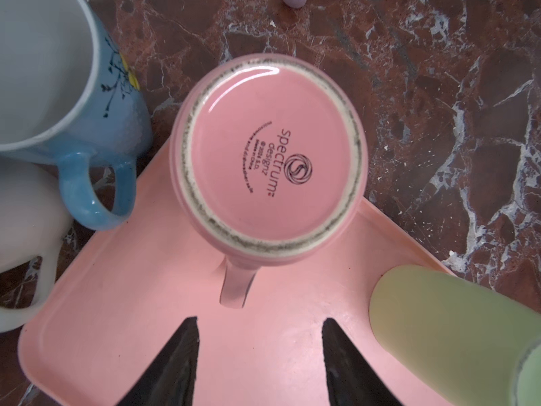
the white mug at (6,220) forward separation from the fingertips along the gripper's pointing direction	4.6 cm
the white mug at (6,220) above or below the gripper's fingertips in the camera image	above
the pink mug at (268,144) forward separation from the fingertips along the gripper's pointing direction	3.4 cm
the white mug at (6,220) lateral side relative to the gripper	left
